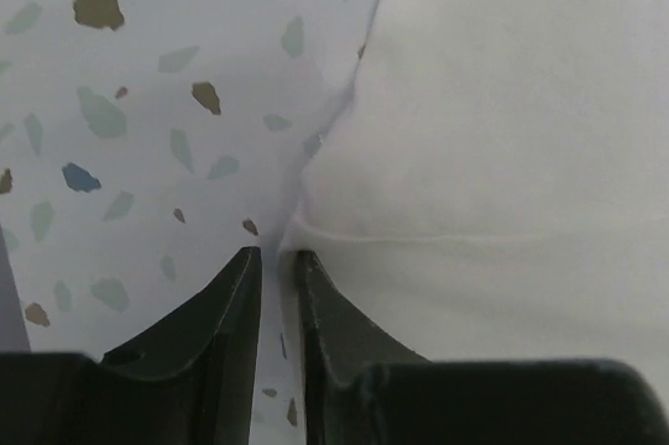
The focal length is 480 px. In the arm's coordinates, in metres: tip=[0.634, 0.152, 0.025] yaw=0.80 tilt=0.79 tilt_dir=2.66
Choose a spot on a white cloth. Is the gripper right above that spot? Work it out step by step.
White cloth: at (496, 205)
Where the gripper would land: (284, 252)
Gap right in the image ≈ 0.063 m
Gap up in the image ≈ 0.018 m
Image right, in the arm's axes = (cos(yaw), sin(yaw)) = (cos(0.80), sin(0.80)) = (0.697, 0.717)
Image up, in the arm's axes = (-sin(yaw), cos(yaw)) = (-0.717, 0.697)
Move = gap right × image right + gap up × image up = 0.063 × (0.697, 0.717) + 0.018 × (-0.717, 0.697) = (0.031, 0.058) m
Target = tip + move = (0.634, 0.152) + (0.031, 0.058) = (0.665, 0.210) m
Distance to move = √(0.031² + 0.058²) = 0.066 m
Lined up (within 0.02 m)? 0.066 ≥ 0.02, so no
